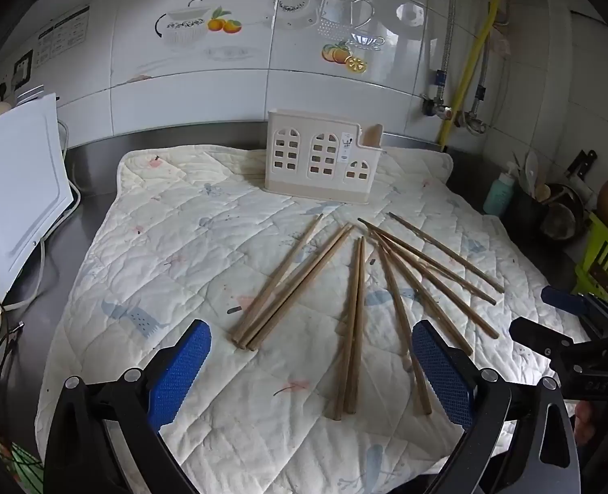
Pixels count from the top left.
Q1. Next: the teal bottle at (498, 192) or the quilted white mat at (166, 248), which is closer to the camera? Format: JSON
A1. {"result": "quilted white mat"}

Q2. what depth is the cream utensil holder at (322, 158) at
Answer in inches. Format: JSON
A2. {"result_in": 15.3}

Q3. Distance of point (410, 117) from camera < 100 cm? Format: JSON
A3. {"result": true}

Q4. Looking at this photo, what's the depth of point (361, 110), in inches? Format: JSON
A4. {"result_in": 18.8}

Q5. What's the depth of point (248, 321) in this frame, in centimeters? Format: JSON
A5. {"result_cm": 21.7}

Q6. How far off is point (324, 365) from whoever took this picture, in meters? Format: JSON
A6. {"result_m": 0.192}

